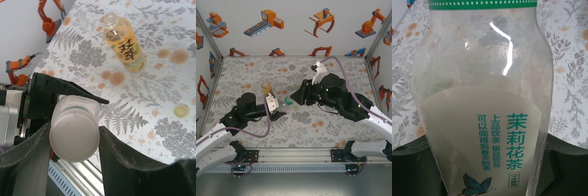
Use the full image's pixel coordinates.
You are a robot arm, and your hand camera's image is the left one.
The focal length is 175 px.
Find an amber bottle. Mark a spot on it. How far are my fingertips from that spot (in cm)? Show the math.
Where the fingertips would meet: pixel (75, 128), depth ≈ 14.9 cm
Amber bottle: pixel (123, 42), depth ≈ 37.8 cm
Ahead = object depth − fingertip depth = 37.8 − 14.9 = 22.9 cm
Right of the fingertips ≈ 10.2 cm
Down from the fingertips ≈ -15.7 cm
Straight-line distance = √(ahead² + right² + down²) = √(22.9² + 10.2² + (-15.7)²) = 29.6 cm
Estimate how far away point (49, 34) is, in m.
0.803
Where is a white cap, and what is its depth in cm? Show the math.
Pixel: (74, 133)
Opposite edges: (56, 117), (92, 153)
Apparent size = √((92 − 56)² + (153 − 117)²) = 51 px
True size ≈ 3.9 cm
Depth = focal length × true size ÷ apparent size = 175 × 3.9 ÷ 51 = 13.4 cm
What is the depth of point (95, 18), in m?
0.647
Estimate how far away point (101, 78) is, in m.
0.571
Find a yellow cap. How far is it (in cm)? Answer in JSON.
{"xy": [181, 110], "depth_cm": 42.8}
